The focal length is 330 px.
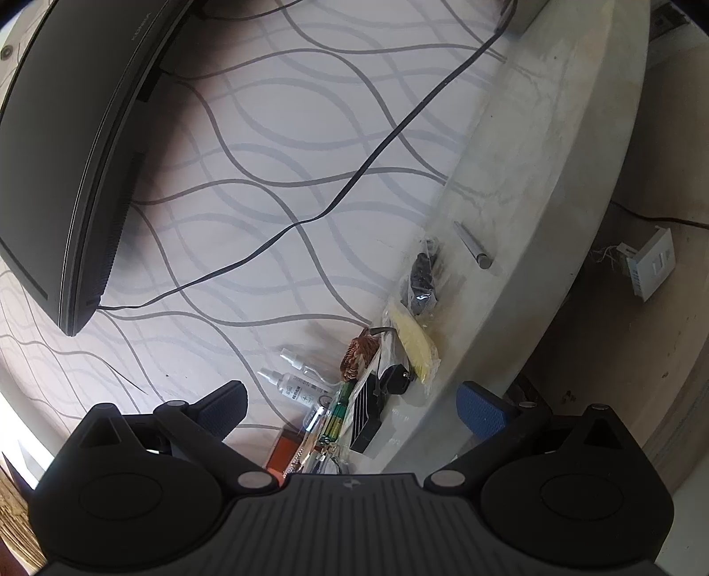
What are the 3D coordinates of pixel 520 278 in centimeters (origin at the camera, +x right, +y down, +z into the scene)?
(7.5, -1.3, 13.7)

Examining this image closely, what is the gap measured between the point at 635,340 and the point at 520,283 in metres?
0.142

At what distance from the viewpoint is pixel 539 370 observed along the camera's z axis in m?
0.284

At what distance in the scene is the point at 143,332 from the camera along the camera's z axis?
598 millimetres

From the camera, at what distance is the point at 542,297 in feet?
0.451

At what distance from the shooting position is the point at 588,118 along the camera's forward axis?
0.368ft

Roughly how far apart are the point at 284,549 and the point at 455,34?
2.013ft

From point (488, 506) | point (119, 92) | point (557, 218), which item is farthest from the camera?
point (119, 92)

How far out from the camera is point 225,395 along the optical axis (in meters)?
0.107

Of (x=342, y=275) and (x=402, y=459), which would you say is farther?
(x=342, y=275)

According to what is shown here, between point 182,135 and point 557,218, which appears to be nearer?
point 557,218

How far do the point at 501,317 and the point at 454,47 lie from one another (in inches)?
19.51

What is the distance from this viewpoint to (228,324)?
1.867 ft

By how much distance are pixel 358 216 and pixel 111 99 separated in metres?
0.440

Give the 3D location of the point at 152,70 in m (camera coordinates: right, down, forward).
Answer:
(-0.303, -0.353, 0.329)

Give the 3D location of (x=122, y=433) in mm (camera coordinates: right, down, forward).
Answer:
(-60, 33, 65)

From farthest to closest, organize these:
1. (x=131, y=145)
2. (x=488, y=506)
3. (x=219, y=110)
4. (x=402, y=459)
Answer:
(x=219, y=110) → (x=131, y=145) → (x=402, y=459) → (x=488, y=506)

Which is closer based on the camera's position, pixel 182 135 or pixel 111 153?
pixel 111 153

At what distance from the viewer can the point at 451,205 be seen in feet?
1.178

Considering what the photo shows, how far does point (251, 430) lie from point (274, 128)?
57.1 cm

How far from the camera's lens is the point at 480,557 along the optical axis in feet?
0.127

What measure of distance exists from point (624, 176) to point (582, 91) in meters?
0.194

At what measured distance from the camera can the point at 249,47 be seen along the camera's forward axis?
0.426 meters
